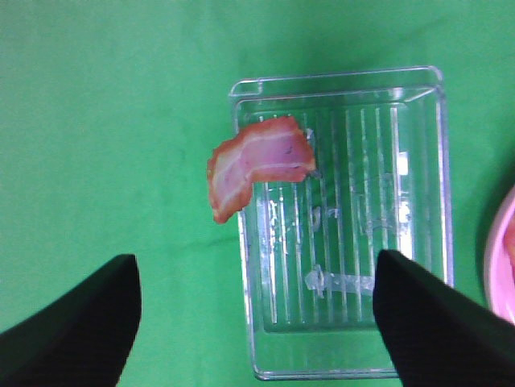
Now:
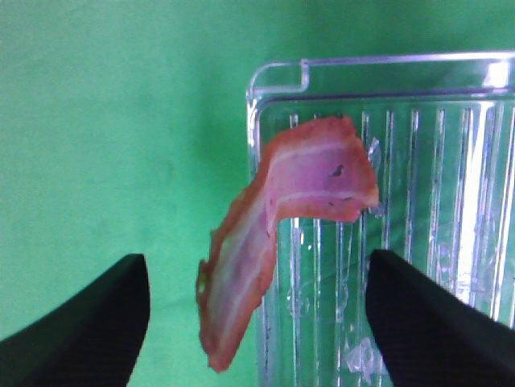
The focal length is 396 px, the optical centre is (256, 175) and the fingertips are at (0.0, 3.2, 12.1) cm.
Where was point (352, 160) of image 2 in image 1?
[297, 142]
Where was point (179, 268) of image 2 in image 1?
[189, 222]
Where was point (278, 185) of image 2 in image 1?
[252, 158]
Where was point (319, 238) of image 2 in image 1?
[282, 196]
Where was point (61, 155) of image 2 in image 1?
[111, 148]
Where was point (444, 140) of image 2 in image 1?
[352, 130]
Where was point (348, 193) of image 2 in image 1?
[297, 163]
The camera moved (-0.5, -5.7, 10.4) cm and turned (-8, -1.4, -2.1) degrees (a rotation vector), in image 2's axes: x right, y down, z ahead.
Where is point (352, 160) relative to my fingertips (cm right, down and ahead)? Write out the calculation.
Match in image 1: (297, 142)
Lens distortion: small
Corrected for the turn = (297, 142) rotated by (8, 1.4, 2.1) degrees = (310, 87)
Disparity in y = 87 − 160 = -73 px
Pixels from centre = 87 − 175 = -88 px
Depth = (focal length × move down − pixels from centre × move ahead) ÷ disparity = (396 × (-5.7) − (-88) × 10.4) ÷ (-73) = (-2257.2 − (-915.2)) ÷ (-73) = -1342 ÷ (-73) = 18.4 cm
Right of the camera = (x − centre x) × depth ÷ focal length = (352 − 256) × 18.4 ÷ 396 = 4.5 cm
Down from the camera = (y − centre y) × depth ÷ focal length = (160 − 175) × 18.4 ÷ 396 = -0.7 cm
Offset = (right, down, depth) − fingertips = (4.5, -0.7, 18.4) − (0.0, 3.2, 12.1) = (4.5, -3.9, 6.3) cm
Between the fingers? no
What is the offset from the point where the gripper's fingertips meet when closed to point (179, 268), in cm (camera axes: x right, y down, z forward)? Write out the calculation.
Match in image 1: (189, 222)
Lens distortion: small
Corrected for the turn = (189, 222) rotated by (8, 1.4, 2.1) degrees = (199, 164)
Disparity in y = 164 − 268 = -104 px
Pixels from centre = 164 − 175 = -11 px
Depth = (focal length × move down − pixels from centre × move ahead) ÷ disparity = (396 × (-5.7) − (-11) × 10.4) ÷ (-104) = (-2257.2 − (-114.4)) ÷ (-104) = -2142.8 ÷ (-104) = 20.6 cm
Right of the camera = (x − centre x) × depth ÷ focal length = (179 − 256) × 20.6 ÷ 396 = -4.0 cm
Down from the camera = (y − centre y) × depth ÷ focal length = (268 − 175) × 20.6 ÷ 396 = 4.8 cm
Offset = (right, down, depth) − fingertips = (-4.0, 4.8, 20.6) − (0.0, 3.2, 12.1) = (-4.0, 1.6, 8.5) cm
Between the fingers? no
